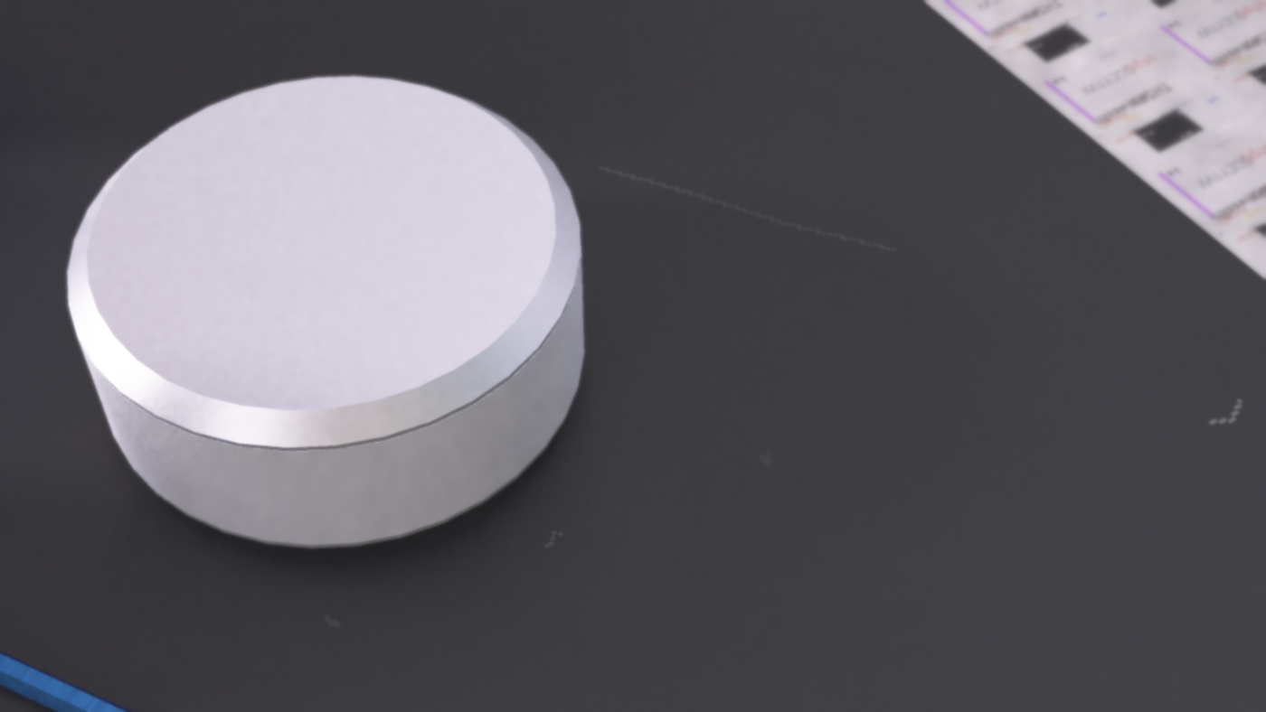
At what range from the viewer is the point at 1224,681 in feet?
0.895

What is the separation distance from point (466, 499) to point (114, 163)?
0.383 ft

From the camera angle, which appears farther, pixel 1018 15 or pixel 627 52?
pixel 1018 15

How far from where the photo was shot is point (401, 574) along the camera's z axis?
285 mm

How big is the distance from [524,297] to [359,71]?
11.0 centimetres

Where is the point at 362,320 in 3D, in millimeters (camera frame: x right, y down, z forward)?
(-43, -6, 274)

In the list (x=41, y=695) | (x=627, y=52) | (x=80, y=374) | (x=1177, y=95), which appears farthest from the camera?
(x=1177, y=95)

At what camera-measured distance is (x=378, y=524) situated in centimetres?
28.1

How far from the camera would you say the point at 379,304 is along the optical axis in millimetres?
277

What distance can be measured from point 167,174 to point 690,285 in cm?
9.7

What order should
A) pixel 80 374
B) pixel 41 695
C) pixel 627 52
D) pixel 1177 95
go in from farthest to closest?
pixel 1177 95
pixel 627 52
pixel 80 374
pixel 41 695

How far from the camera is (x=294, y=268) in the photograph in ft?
0.924

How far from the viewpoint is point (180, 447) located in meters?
0.271

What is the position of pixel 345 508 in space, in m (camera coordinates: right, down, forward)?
(-0.046, 0.024, 0.276)

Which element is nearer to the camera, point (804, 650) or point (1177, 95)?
point (804, 650)

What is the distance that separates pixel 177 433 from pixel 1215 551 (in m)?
0.170

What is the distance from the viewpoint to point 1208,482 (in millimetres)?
298

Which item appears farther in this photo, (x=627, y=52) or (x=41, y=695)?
(x=627, y=52)

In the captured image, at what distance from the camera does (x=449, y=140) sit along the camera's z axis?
302 millimetres

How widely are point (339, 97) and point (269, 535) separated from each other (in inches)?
3.16

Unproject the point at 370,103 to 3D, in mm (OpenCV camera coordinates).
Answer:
(-47, -45, 308)

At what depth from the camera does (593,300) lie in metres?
0.325
